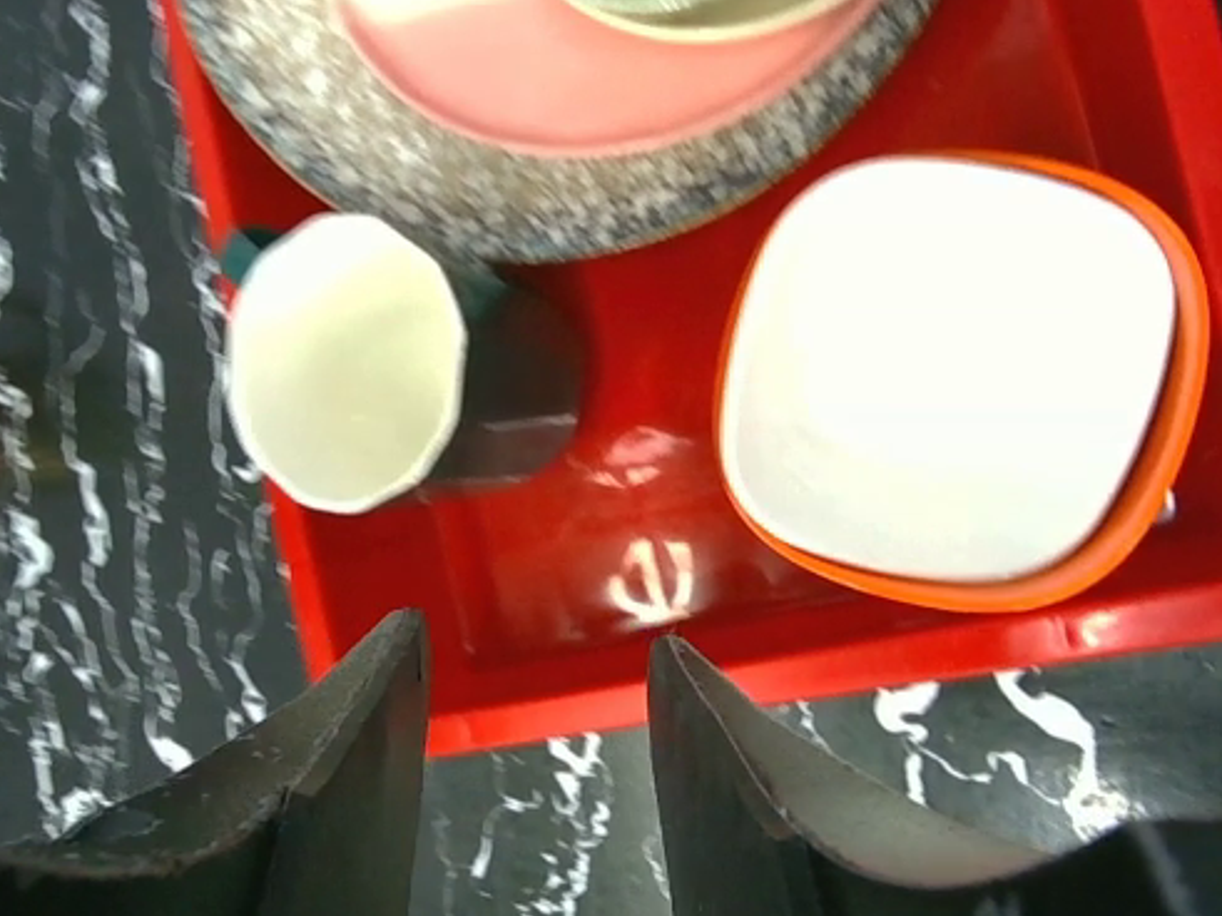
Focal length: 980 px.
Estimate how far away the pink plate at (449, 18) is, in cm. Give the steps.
True span ≈ 15.7 cm
Edge pixels: (344, 20), (806, 73)
Span in the image = sqrt((806 - 344)^2 + (73 - 20)^2) = 465 px
Distance from the camera = focal length * true span / span in the image = 980 * 15.7 / 465 = 33.1 cm
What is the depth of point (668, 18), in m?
0.28
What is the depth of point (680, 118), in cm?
30.8
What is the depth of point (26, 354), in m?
0.51
